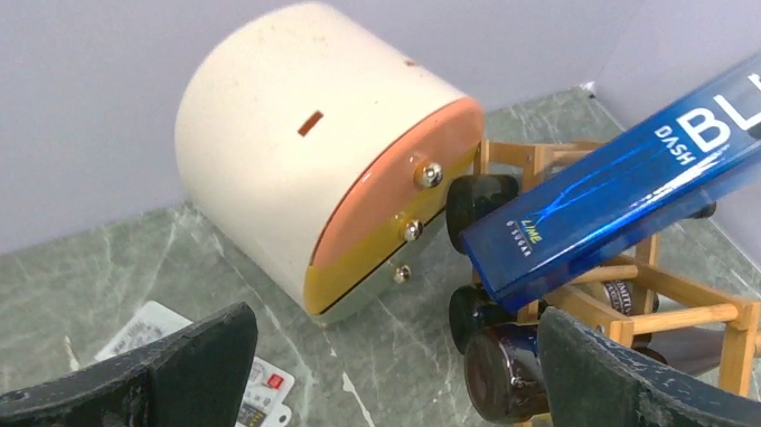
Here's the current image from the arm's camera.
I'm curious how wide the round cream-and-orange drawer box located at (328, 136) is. 26.4 centimetres
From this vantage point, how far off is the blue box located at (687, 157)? 30.2 centimetres
